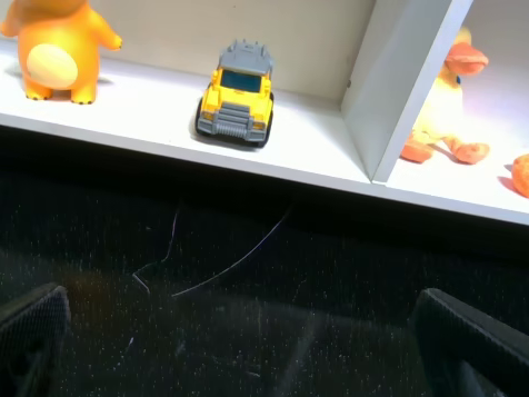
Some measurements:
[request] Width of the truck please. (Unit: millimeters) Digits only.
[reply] 52
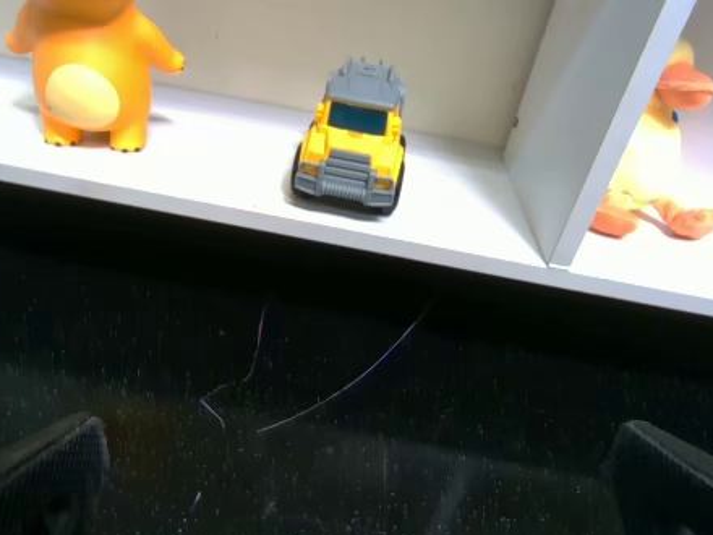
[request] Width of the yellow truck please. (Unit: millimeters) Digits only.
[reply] 53
